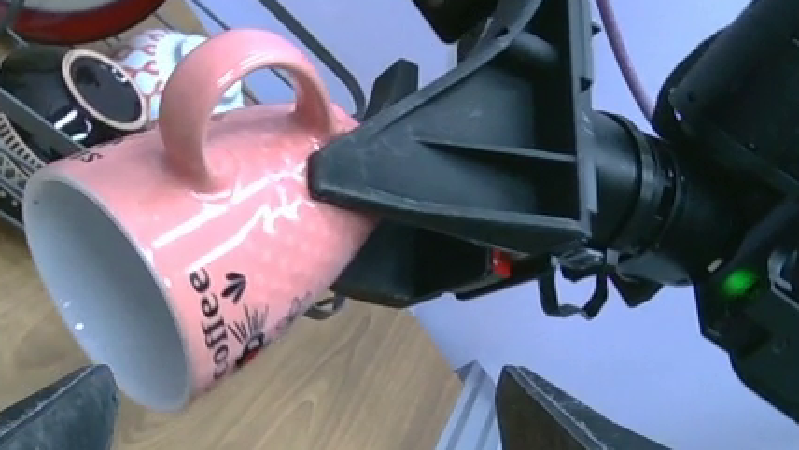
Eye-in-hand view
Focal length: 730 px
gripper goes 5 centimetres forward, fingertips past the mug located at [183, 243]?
yes

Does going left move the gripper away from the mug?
no

